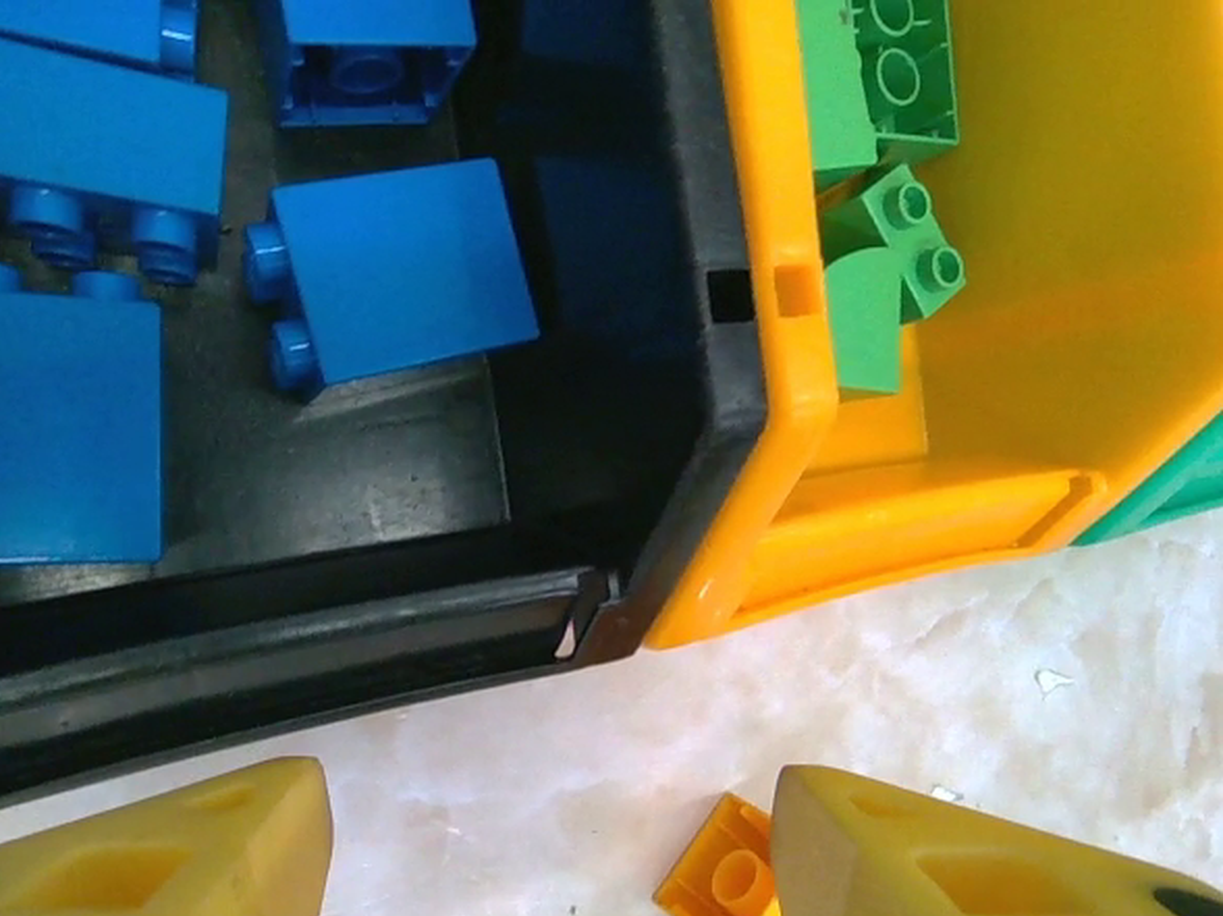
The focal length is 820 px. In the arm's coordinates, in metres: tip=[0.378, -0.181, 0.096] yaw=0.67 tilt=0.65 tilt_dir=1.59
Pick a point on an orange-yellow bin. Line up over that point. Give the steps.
Orange-yellow bin: pixel (1057, 312)
Where the gripper would land: (431, 720)
Offset right in the image ≈ 0.141 m
Offset up in the image ≈ 0.081 m
Image right, in the arm's axes = (cos(yaw), sin(yaw)) = (cos(0.67), sin(0.67)) = (0.784, 0.621)
Image up, in the arm's axes = (-sin(yaw), cos(yaw)) = (-0.621, 0.784)
Move = offset right × image right + offset up × image up = 0.141 × (0.784, 0.621) + 0.081 × (-0.621, 0.784) = (0.060, 0.151) m
New position = tip + move = (0.378, -0.181) + (0.060, 0.151) = (0.438, -0.030) m
Length of the move = √(0.060² + 0.151²) = 0.162 m
Lined up before moving (within 0.02 m)? 0.162 ≥ 0.02, so no
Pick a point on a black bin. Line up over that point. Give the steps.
Black bin: pixel (268, 665)
Where the gripper would land: (431, 720)
Offset right in the image ≈ -0.027 m
Offset up in the image ≈ 0.011 m
Image right, in the arm's axes = (cos(yaw), sin(yaw)) = (cos(0.67), sin(0.67)) = (0.784, 0.621)
Image up, in the arm's axes = (-sin(yaw), cos(yaw)) = (-0.621, 0.784)
Move = offset right × image right + offset up × image up = -0.027 × (0.784, 0.621) + 0.011 × (-0.621, 0.784) = (-0.028, -0.008) m
New position = tip + move = (0.378, -0.181) + (-0.028, -0.008) = (0.350, -0.189) m
Length of the move = √((-0.028)² + (-0.008)²) = 0.029 m
Lined up before moving (within 0.02 m)? 0.029 ≥ 0.02, so no
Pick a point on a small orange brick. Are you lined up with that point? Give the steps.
Small orange brick: pixel (725, 883)
Where the gripper would land: (431, 720)
Offset right in the image ≈ 0.072 m
Offset up in the image ≈ -0.046 m
Image right, in the arm's axes = (cos(yaw), sin(yaw)) = (cos(0.67), sin(0.67)) = (0.784, 0.621)
Image up, in the arm's axes = (-sin(yaw), cos(yaw)) = (-0.621, 0.784)
Move = offset right × image right + offset up × image up = 0.072 × (0.784, 0.621) + (-0.046) × (-0.621, 0.784) = (0.085, 0.009) m
New position = tip + move = (0.378, -0.181) + (0.085, 0.009) = (0.463, -0.172) m
Length of the move = √(0.085² + 0.009²) = 0.085 m
Lined up (within 0.02 m)? 0.085 ≥ 0.02, so no
